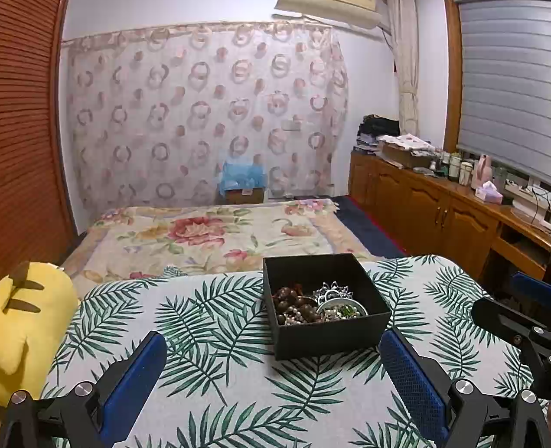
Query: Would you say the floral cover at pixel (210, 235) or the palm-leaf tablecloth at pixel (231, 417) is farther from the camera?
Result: the floral cover
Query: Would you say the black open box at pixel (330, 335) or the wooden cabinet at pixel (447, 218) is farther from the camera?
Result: the wooden cabinet
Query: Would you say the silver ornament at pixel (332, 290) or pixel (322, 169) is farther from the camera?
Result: pixel (322, 169)
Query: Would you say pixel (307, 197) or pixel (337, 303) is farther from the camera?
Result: pixel (307, 197)
